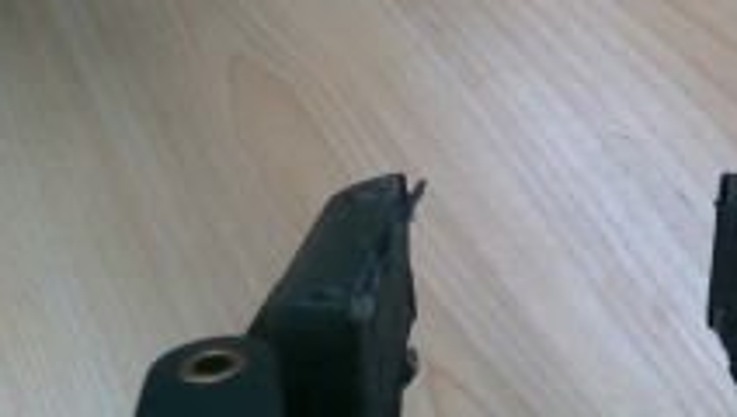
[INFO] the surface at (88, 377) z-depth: 224 mm.
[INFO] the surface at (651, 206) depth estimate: 194 mm.
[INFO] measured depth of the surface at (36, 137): 271 mm.
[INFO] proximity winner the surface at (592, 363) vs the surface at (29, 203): The surface at (592, 363).
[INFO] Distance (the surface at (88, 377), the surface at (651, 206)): 161 mm.
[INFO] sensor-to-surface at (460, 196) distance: 213 mm.
